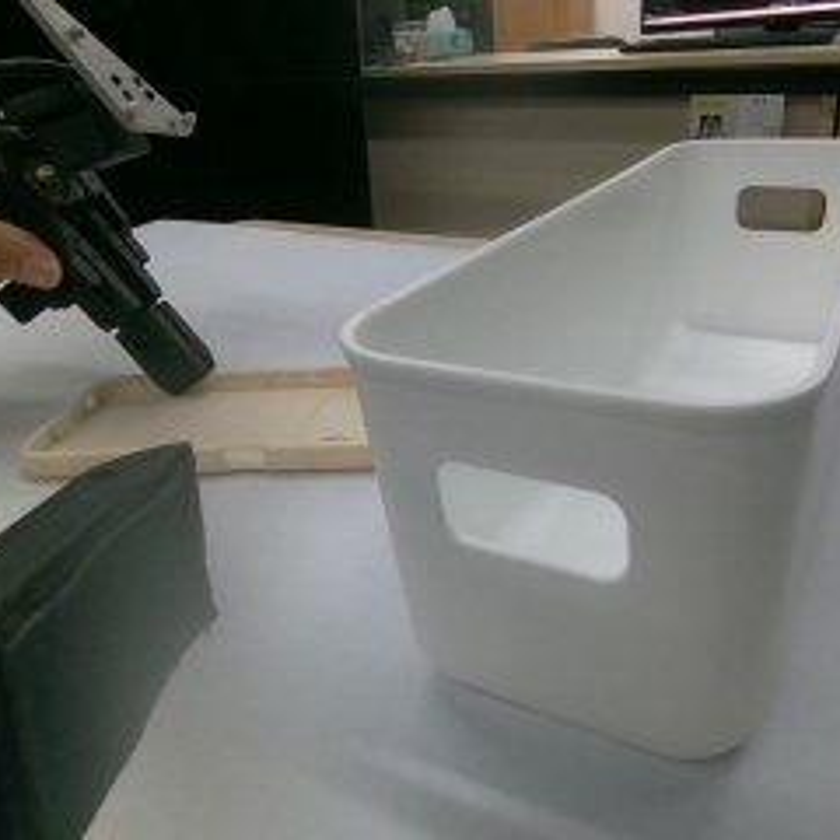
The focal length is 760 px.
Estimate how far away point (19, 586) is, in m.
0.06
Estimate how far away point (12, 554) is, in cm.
6.6
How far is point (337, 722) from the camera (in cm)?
19.1
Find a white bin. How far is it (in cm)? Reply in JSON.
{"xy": [631, 435], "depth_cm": 13.0}
